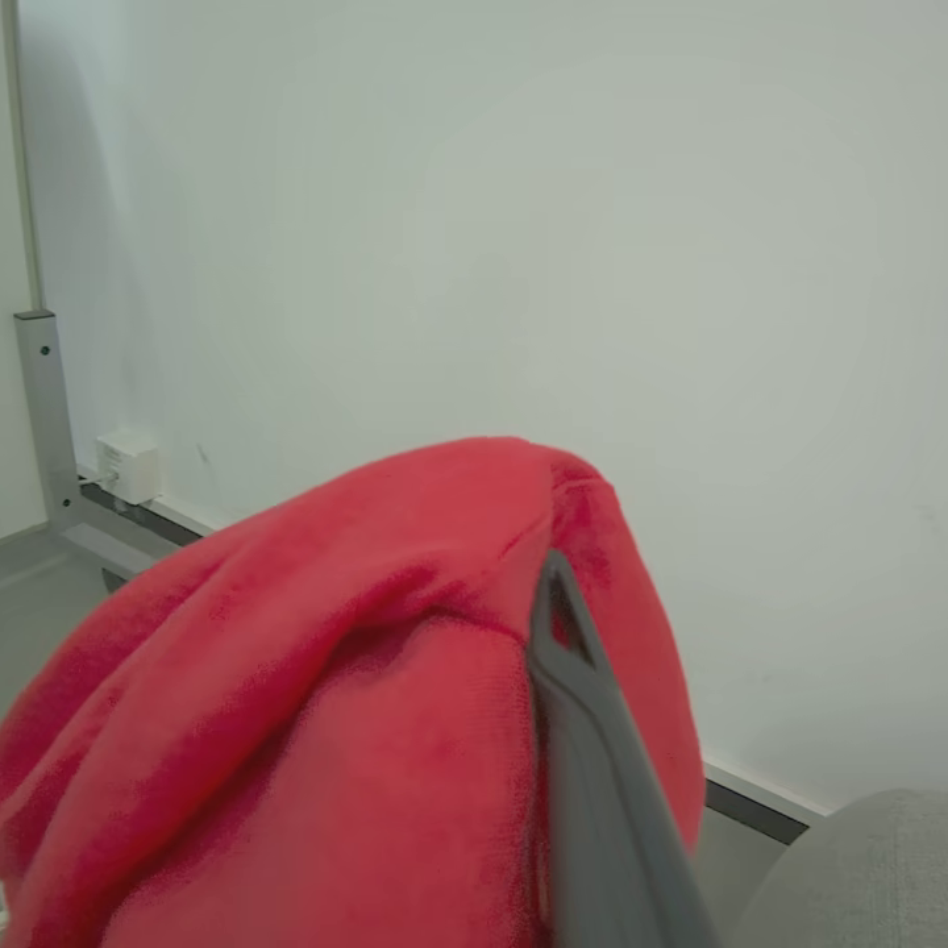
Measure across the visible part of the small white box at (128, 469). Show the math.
Real span ≈ 11.4 cm
Edge pixels: (128, 428), (128, 502)
Span in pixels = 502 − 428 = 74 px
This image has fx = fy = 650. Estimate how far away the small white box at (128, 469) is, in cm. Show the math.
Distance = focal length × real span ÷ span in pixels = 650 × 11.4 ÷ 74 = 100.1 cm
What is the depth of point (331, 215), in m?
0.722
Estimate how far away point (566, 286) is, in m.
0.638
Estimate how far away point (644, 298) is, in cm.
61.0
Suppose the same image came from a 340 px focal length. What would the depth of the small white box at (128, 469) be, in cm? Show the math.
Distance = focal length × real span ÷ span in pixels = 340 × 11.4 ÷ 74 = 52.4 cm
